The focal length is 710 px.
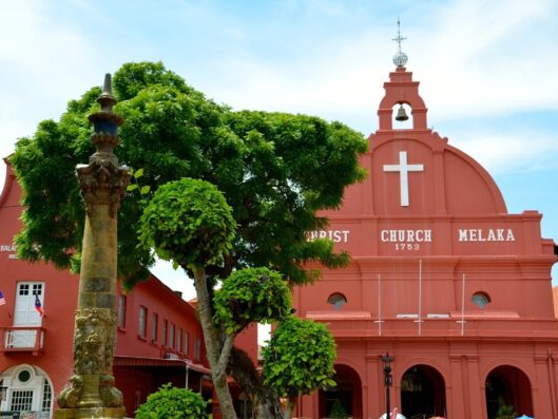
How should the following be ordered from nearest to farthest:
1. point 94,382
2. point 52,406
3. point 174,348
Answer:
point 94,382 → point 52,406 → point 174,348

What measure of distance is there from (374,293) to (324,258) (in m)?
10.8

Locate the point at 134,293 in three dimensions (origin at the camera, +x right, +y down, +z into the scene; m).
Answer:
(-5.22, 3.05, 25.76)

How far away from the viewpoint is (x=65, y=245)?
1640 cm

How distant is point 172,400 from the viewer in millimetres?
11151

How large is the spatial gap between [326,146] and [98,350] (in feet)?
27.9

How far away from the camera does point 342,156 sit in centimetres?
1665

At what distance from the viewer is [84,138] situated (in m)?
14.5

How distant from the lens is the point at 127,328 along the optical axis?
80.9ft

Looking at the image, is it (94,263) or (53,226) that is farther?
(53,226)

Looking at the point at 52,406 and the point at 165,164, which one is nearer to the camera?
the point at 165,164

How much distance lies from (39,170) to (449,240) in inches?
716

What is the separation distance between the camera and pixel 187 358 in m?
37.1

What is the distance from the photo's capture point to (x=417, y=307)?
92.1 ft

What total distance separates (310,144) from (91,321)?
8.14 metres

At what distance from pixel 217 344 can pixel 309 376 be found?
2.24m

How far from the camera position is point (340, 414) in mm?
26457

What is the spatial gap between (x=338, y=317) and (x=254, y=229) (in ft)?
40.0

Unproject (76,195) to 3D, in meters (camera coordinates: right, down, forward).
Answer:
(-4.19, -0.28, 14.73)

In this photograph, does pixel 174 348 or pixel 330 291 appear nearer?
pixel 330 291

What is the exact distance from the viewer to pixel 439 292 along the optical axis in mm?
28240

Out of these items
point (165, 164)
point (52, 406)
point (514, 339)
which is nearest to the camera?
point (165, 164)

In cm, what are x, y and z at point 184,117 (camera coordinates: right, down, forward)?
(-196, -190, 1475)
